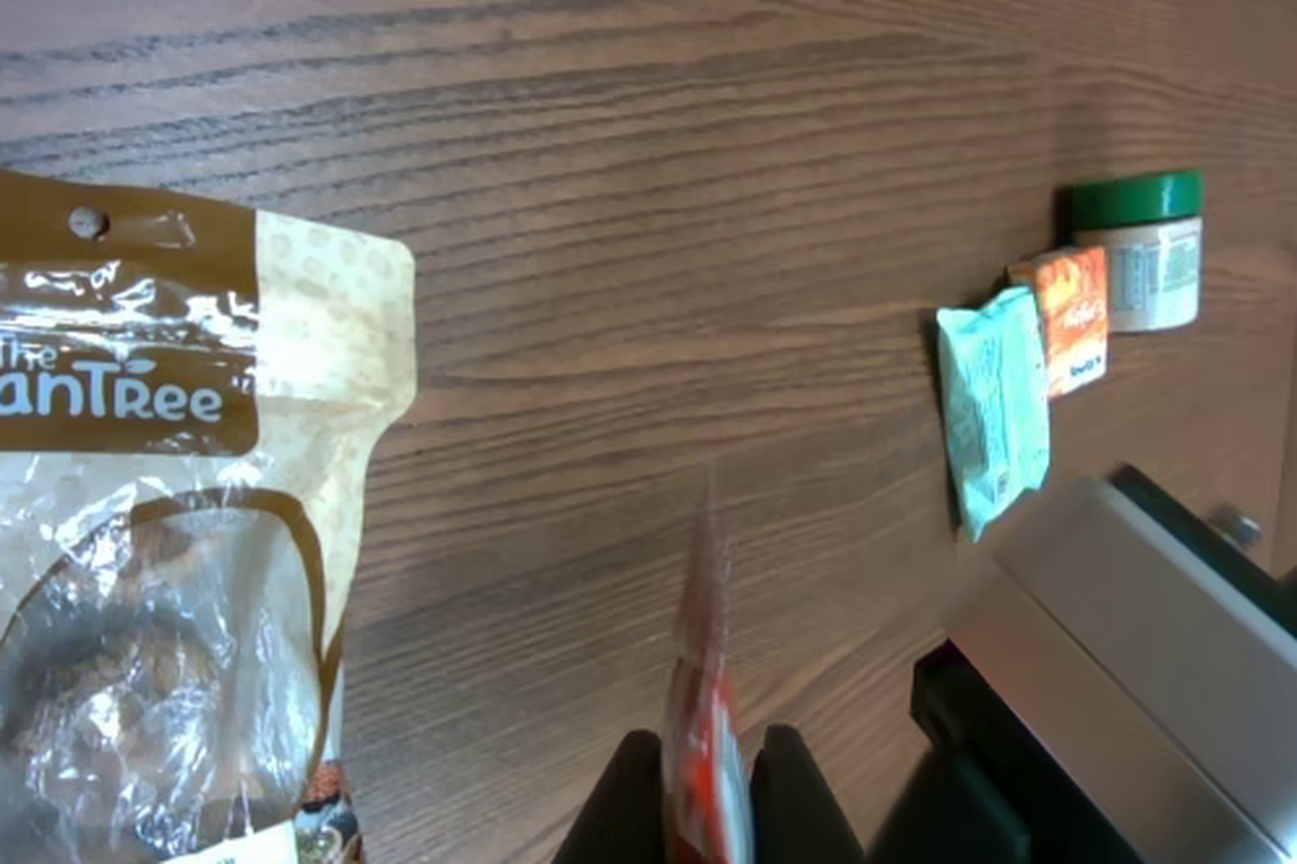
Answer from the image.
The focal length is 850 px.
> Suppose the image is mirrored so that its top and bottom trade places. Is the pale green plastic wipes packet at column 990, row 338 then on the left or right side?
right
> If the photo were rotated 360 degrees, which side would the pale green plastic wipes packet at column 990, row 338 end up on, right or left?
right
